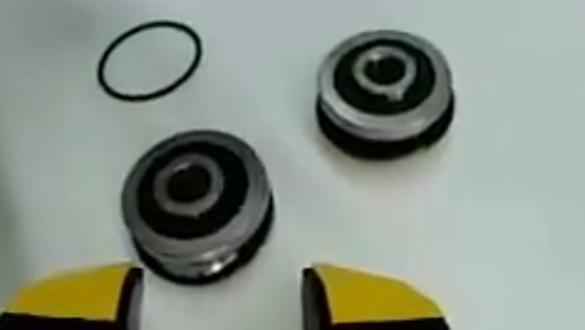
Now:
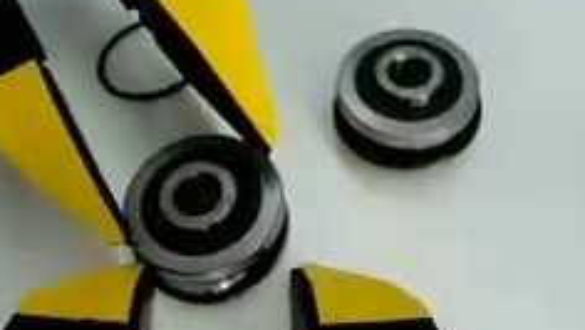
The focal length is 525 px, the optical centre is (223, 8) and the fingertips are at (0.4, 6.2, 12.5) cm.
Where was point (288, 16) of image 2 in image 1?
[273, 18]
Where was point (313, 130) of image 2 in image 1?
[294, 123]
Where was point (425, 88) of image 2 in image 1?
[399, 84]
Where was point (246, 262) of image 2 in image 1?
[235, 244]
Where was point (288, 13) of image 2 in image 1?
[273, 16]
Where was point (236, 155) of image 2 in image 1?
[224, 148]
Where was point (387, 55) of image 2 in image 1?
[364, 55]
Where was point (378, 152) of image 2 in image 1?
[356, 144]
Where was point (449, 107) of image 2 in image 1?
[423, 101]
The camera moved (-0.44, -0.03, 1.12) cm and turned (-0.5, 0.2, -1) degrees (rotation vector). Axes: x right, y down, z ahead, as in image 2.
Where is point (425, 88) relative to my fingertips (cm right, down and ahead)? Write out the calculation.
Same point in image 1: (399, 84)
Lens distortion: significant, but it mostly cancels in the depth
Corrected for the turn = (399, 84) rotated by (0.5, -0.2, 1) degrees = (395, 82)
Disparity in x = 395 - 425 = -30 px
Pixels from centre = 395 - 223 = 172 px
Depth = (focal length * move right - pixels from centre * move ahead) / disparity = (525 * (-0.44) - 172 * 1.12) / (-30) = (-231 - 192.64) / (-30) = -423.64 / (-30) = 14.1 cm
Right of the camera: about 5.8 cm
Down from the camera: about 2.3 cm
Offset = (right, down, depth) - fingertips = (5.8, 2.3, 14.1) - (0.4, 6.2, 12.5) = (5.4, -3.9, 1.6) cm
Between the fingers? no
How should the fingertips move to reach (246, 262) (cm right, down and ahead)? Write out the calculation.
Same point in image 1: (235, 244)
Lens distortion: too large to triangulate
Estimated depth: about 11.1 cm
Right of the camera: about 0.5 cm
Down from the camera: about 5.9 cm
Offset = (right, down, depth) - fingertips = (0.5, 5.9, 11.1) - (0.4, 6.2, 12.5) = (0.1, -0.3, -1.4) cm
Between the fingers? yes
